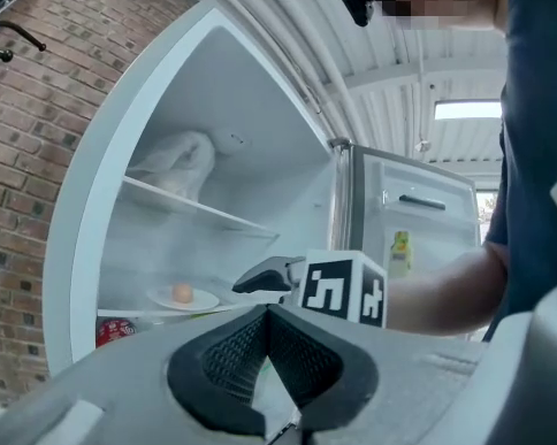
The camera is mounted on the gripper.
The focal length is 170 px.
[request] distance camera the spot at pixel <196, 255>
Use mm.
[reply] Roughly 592mm.
[request] Let me know the depth of the spot at pixel <312, 239>. Use mm.
[reply] The depth is 460mm.
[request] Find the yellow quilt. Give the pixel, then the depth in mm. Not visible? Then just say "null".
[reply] null
[request] Is a plate in the frame? Yes or no?
[reply] yes
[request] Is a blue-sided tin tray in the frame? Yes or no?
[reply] no
